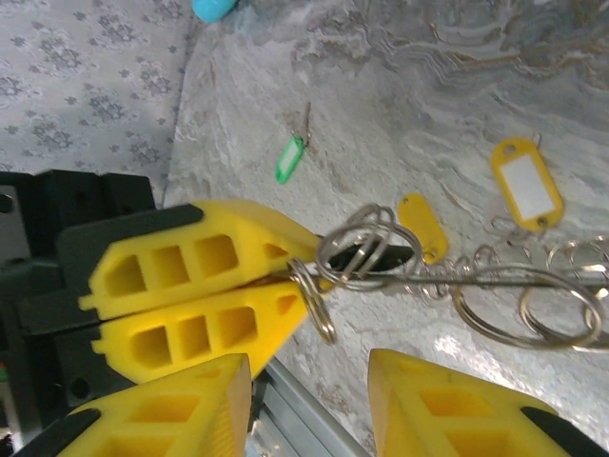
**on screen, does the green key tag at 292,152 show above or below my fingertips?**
The green key tag at 292,152 appears above the fingertips in the 2D image.

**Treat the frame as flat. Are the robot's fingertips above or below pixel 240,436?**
In the frame, the robot's fingertips are above pixel 240,436.

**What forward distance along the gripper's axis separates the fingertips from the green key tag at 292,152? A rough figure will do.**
The green key tag at 292,152: 26 cm.

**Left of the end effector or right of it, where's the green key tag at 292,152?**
left

